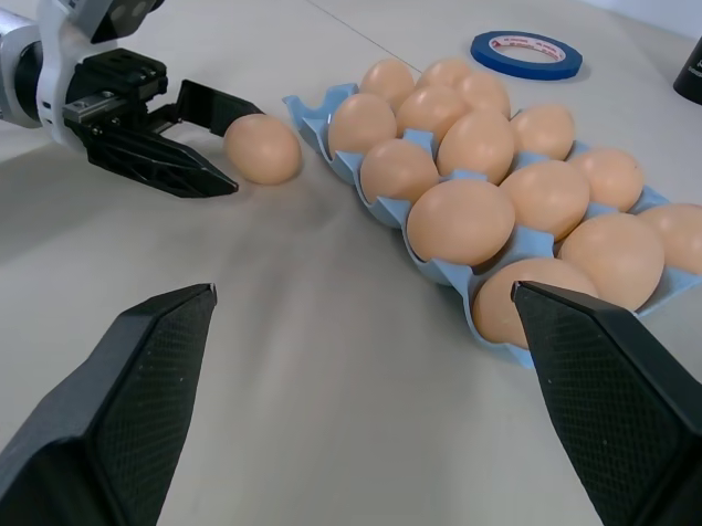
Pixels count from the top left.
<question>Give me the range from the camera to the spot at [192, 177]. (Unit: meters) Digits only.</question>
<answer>0.237</answer>
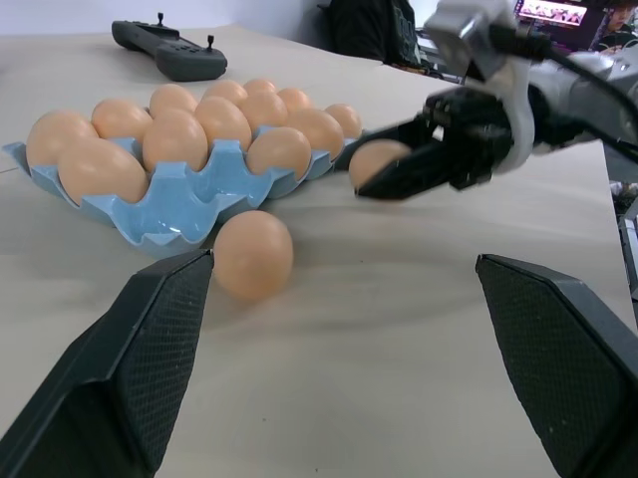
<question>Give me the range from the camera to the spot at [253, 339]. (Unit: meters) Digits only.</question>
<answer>0.179</answer>
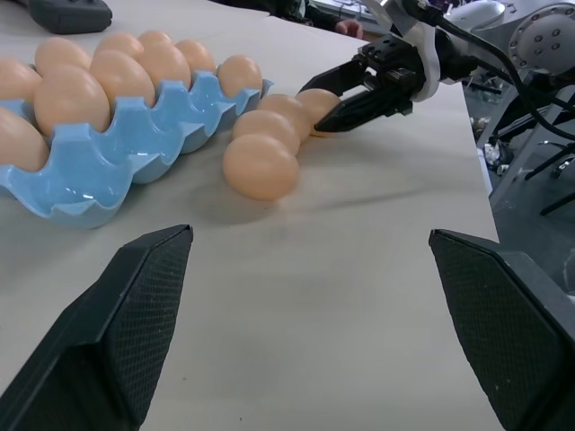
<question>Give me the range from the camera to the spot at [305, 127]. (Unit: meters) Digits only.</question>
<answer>0.271</answer>
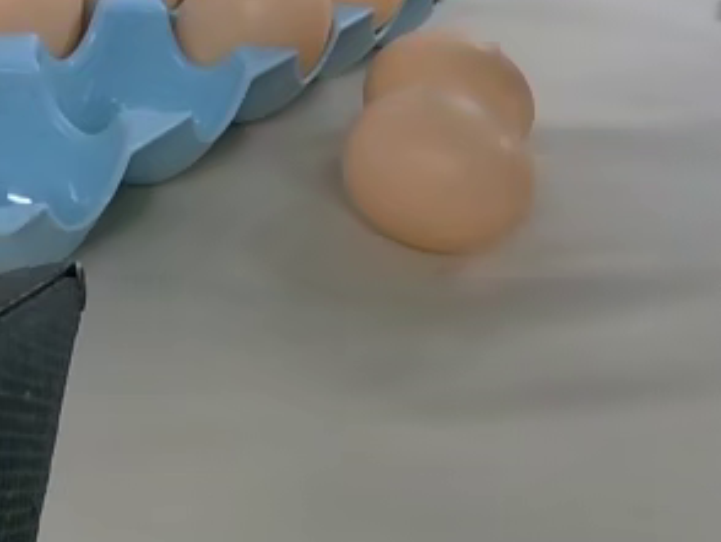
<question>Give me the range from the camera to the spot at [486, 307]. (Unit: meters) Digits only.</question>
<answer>0.236</answer>
